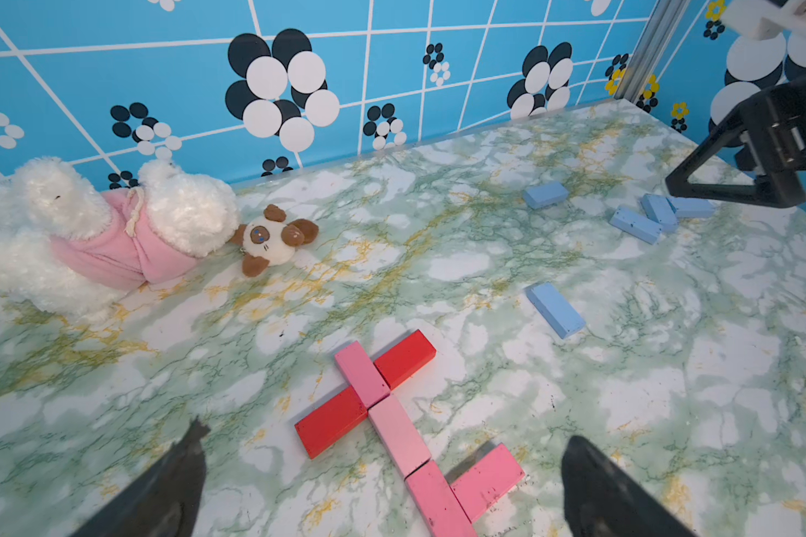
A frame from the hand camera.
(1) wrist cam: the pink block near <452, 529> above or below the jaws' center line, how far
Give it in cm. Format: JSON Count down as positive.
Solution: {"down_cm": 22.7}
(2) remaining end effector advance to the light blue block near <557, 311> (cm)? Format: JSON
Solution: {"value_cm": 27.7}
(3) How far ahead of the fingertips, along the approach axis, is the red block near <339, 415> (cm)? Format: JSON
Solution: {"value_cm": 17.6}
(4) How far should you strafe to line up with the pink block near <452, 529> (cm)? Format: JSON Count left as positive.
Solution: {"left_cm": -5.9}
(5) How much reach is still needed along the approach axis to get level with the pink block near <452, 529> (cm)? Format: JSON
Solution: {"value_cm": 10.1}
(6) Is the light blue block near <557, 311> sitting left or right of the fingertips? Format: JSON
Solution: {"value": "right"}
